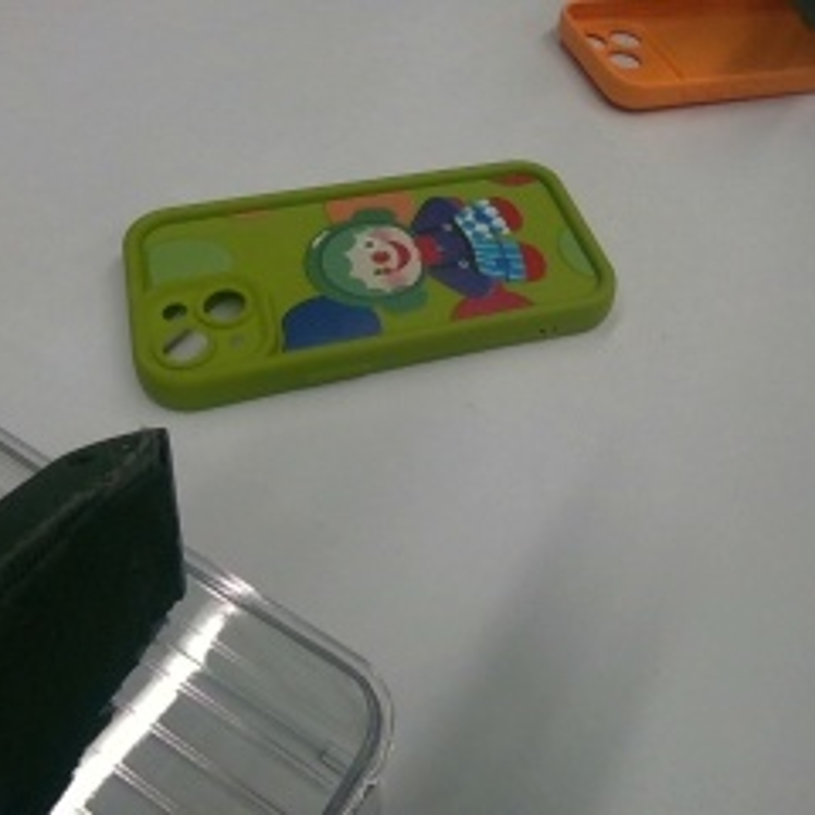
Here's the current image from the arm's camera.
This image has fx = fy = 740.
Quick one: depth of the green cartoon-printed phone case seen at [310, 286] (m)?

0.230 meters from the camera.

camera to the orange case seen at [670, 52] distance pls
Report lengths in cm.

Estimated at 35.2 centimeters.

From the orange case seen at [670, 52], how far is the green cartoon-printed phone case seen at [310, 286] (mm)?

Close to 232 millimeters.

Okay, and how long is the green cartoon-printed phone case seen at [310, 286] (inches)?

Around 5.9 inches, longest side.

